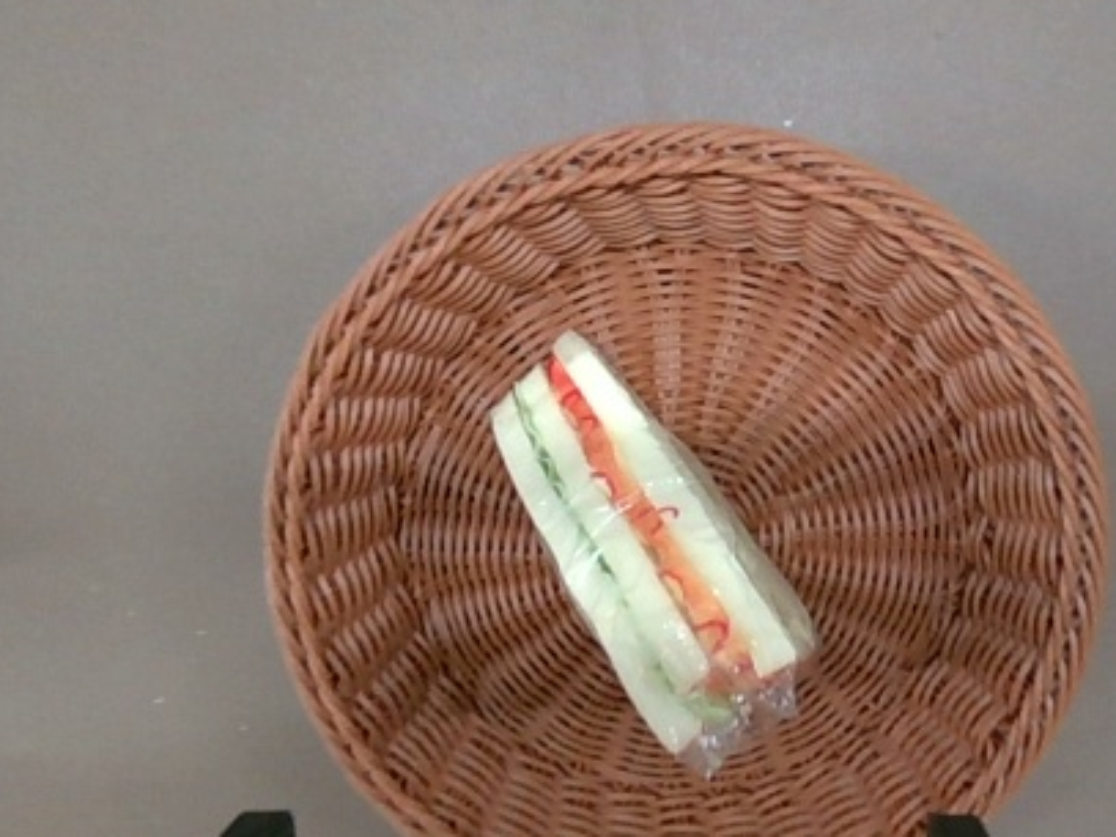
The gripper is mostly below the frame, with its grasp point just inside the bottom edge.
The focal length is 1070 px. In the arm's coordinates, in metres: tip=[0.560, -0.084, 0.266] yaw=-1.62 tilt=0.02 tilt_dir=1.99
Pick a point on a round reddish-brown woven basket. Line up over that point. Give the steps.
Round reddish-brown woven basket: at (870, 385)
Where the gripper would land: (662, 574)
Gap right in the image ≈ 0.074 m
Gap up in the image ≈ 0.048 m
Image right, in the arm's axes = (cos(yaw), sin(yaw)) = (cos(-1.62), sin(-1.62)) = (-0.049, -0.999)
Image up, in the arm's axes = (-sin(yaw), cos(yaw)) = (0.999, -0.049)
Move = gap right × image right + gap up × image up = 0.074 × (-0.049, -0.999) + 0.048 × (0.999, -0.049) = (0.044, -0.076) m
Goal = tip + move = (0.560, -0.084) + (0.044, -0.076) = (0.604, -0.160) m
Length of the move = √(0.044² + (-0.076)²) = 0.088 m
Lined up to begin with (within 0.02 m)? 0.088 ≥ 0.02, so no
